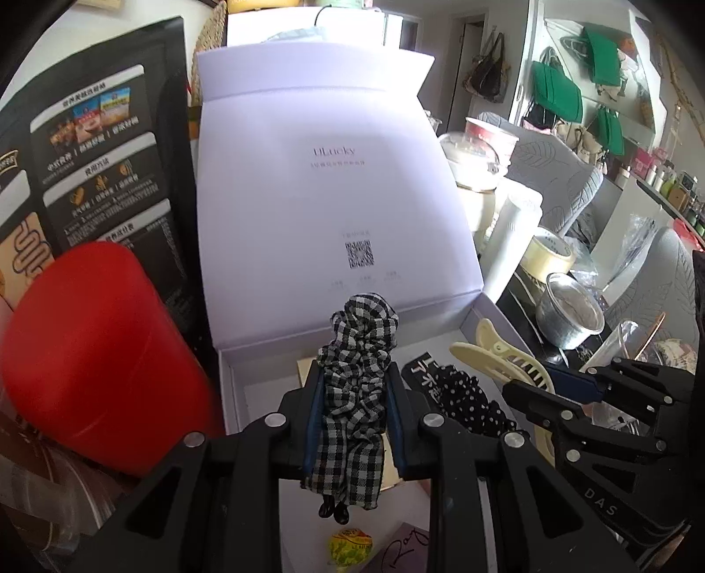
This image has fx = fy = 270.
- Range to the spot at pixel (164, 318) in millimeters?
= 106
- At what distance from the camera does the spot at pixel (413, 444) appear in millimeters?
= 71
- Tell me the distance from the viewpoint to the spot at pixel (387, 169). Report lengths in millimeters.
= 206
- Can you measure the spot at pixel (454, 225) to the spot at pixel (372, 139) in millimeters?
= 103
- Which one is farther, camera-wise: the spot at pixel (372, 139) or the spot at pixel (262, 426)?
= spot at pixel (372, 139)
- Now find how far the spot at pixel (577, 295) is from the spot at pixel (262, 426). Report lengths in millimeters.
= 376
